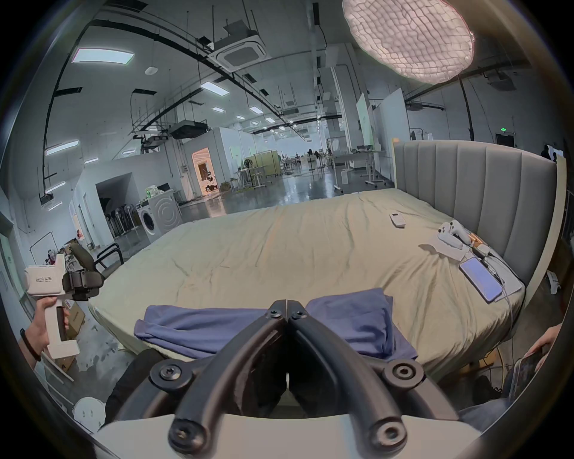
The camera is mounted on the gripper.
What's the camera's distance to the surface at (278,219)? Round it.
approx. 0.97 m

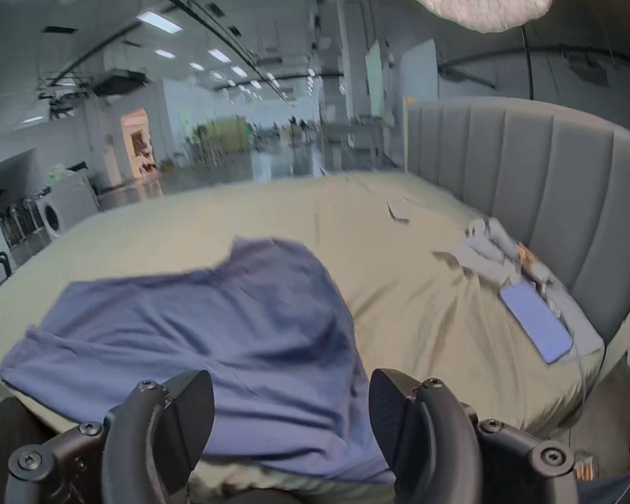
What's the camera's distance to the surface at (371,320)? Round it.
approx. 0.31 m

